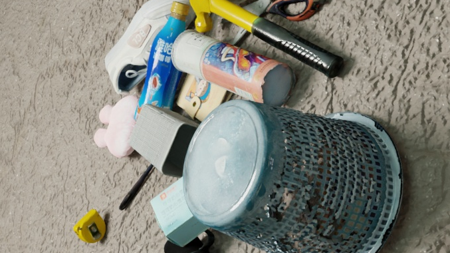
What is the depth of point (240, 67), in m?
0.906
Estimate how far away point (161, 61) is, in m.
1.026
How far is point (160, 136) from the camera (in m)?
0.968
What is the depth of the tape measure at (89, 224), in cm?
118.3
